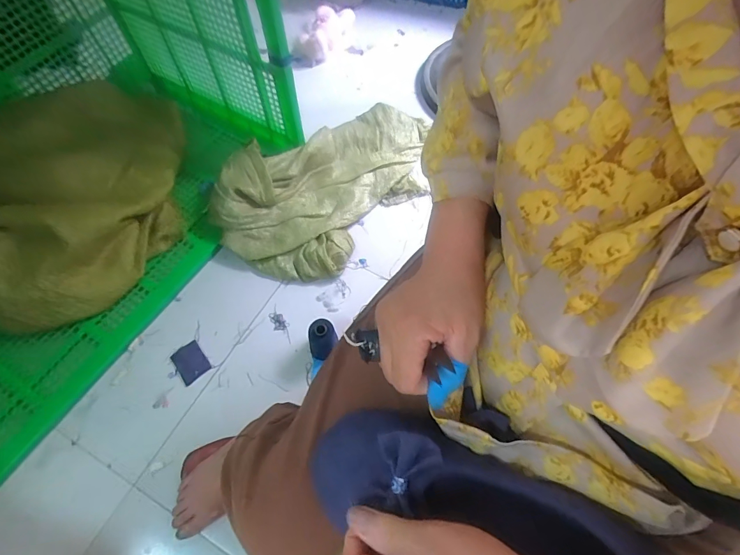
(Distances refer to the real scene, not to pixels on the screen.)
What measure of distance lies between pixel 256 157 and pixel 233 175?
72mm

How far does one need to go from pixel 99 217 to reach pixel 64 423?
41.0cm

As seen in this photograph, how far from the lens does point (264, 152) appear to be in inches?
43.70

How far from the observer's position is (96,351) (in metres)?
0.834

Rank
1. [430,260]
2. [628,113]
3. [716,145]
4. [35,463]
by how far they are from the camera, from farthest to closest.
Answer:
[35,463]
[430,260]
[628,113]
[716,145]

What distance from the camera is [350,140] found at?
105.3 cm

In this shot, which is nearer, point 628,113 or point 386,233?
point 628,113

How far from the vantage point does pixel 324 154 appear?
3.360ft

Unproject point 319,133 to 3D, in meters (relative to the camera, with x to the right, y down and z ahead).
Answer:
(-0.132, -0.376, 1.004)

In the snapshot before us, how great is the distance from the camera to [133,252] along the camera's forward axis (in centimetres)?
85.8

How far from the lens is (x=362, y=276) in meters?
0.927

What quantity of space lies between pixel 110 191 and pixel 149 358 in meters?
0.369

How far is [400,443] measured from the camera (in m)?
0.283

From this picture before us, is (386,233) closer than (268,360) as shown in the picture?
No

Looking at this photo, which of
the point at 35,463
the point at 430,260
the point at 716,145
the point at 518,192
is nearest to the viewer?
the point at 716,145

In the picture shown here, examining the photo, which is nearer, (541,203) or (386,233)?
(541,203)

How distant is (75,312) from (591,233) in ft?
3.154

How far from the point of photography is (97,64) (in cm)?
99.1

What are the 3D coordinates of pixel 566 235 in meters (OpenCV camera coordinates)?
(0.104, -0.022, 0.205)

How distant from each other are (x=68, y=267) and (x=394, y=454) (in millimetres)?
805

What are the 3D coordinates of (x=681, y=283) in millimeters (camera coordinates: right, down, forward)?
(136, 3, 169)

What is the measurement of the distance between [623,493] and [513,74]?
0.276 meters

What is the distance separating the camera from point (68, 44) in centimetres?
92.2
